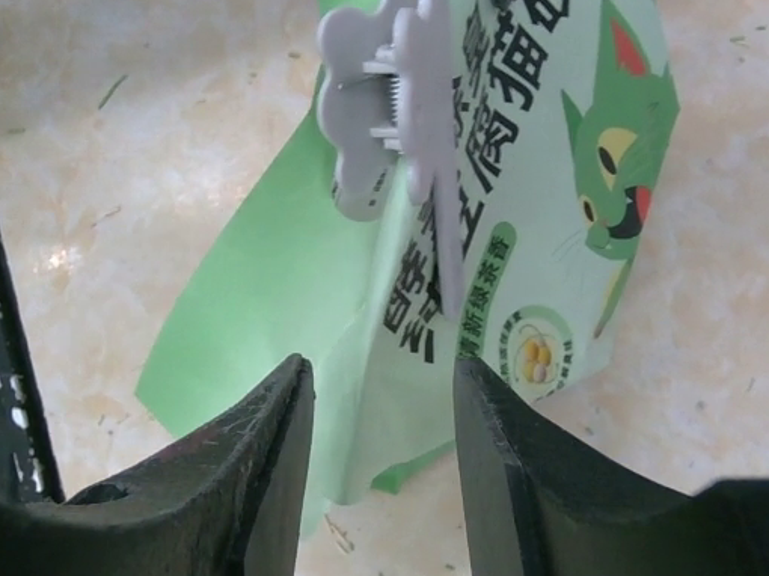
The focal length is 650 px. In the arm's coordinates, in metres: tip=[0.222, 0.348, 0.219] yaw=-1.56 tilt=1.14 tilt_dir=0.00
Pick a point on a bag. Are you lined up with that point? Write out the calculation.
Bag: at (570, 24)
Going straight down, the gripper lands at: (381, 421)
Gap right in the image ~ 0.067 m
Gap up in the image ~ 0.136 m
Image right, in the arm's axes = (cos(yaw), sin(yaw)) = (cos(-1.56), sin(-1.56)) = (0.011, -1.000)
Image up, in the arm's axes = (-sin(yaw), cos(yaw)) = (1.000, 0.011)
Move = gap right * image right + gap up * image up = 0.067 * (0.011, -1.000) + 0.136 * (1.000, 0.011) = (0.137, -0.066) m
Goal = tip + move = (0.222, 0.348) + (0.137, -0.066) = (0.359, 0.282) m
Distance to move = sqrt(0.137**2 + (-0.066)**2) = 0.152 m
Lined up (within 0.02 m)? 0.152 >= 0.02, so no
